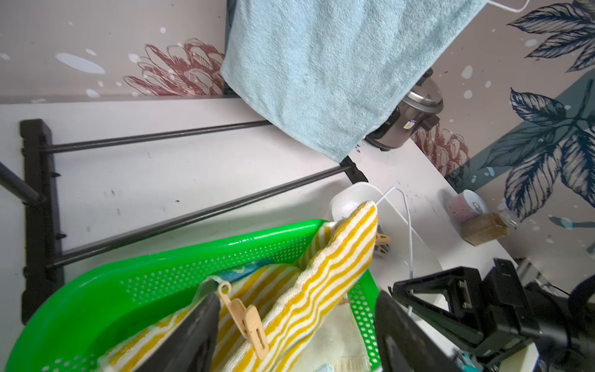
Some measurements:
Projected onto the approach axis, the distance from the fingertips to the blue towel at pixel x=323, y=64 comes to 34.2cm.
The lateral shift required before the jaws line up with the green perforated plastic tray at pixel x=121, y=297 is 20.3cm to the left.
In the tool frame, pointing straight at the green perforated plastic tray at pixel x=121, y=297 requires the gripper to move down.
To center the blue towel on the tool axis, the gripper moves 4.7cm to the right and 9.5cm up.
